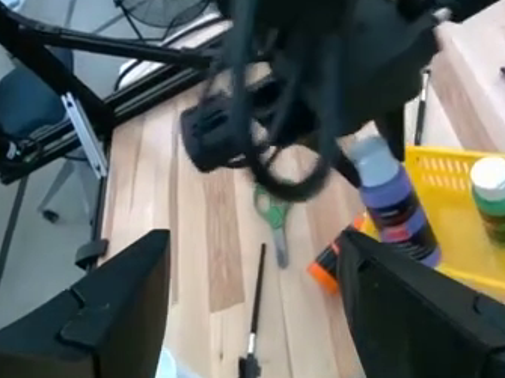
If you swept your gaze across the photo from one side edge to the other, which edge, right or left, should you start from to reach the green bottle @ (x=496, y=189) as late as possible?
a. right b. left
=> b. left
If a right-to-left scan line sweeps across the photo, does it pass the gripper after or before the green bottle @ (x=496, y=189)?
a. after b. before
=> a. after
